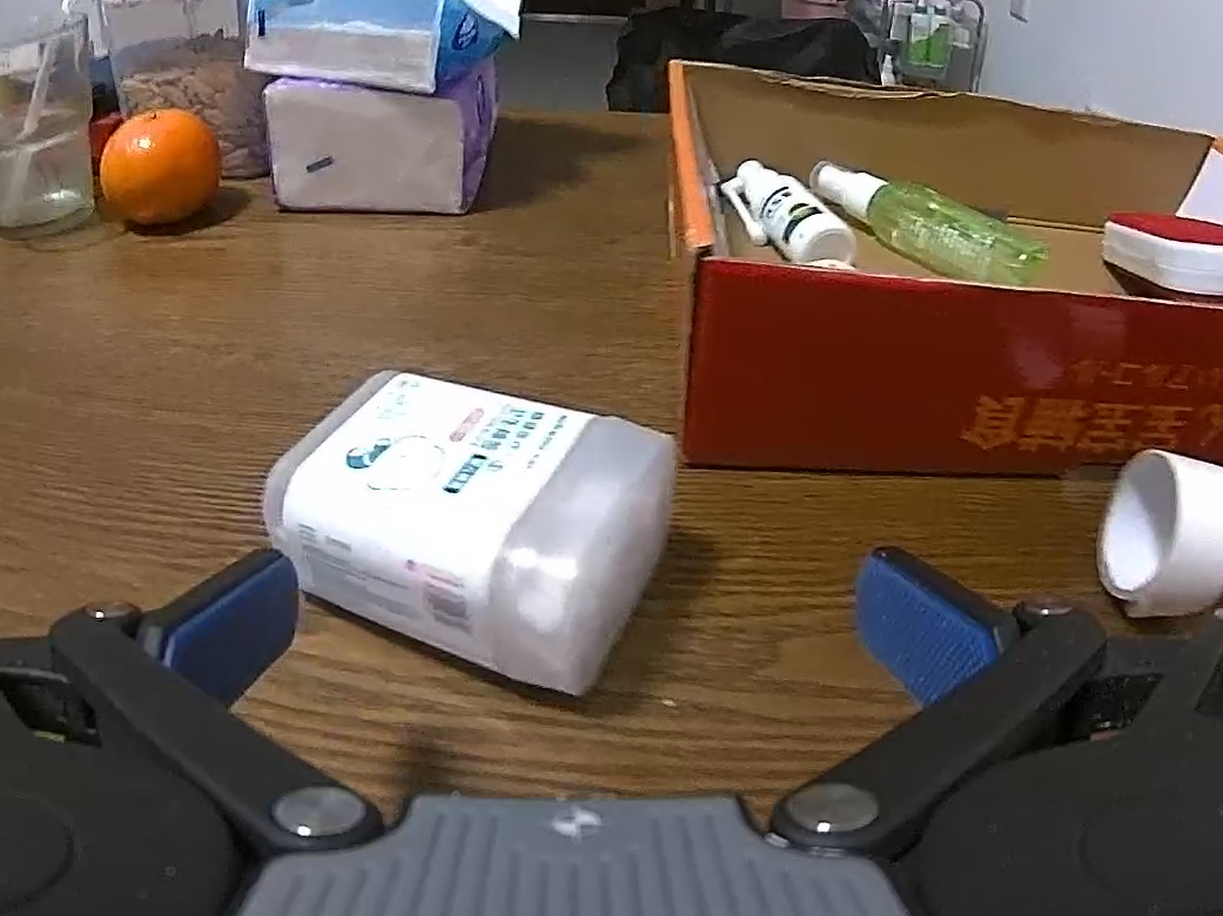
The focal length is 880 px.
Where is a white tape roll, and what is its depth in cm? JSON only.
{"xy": [1174, 539], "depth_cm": 18.4}
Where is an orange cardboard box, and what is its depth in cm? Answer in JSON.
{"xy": [887, 364], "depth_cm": 23.7}
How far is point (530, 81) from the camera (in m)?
3.331
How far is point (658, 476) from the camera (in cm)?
20.6
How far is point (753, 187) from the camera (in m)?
0.410
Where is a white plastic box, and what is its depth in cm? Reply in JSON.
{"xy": [496, 529], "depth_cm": 18.0}
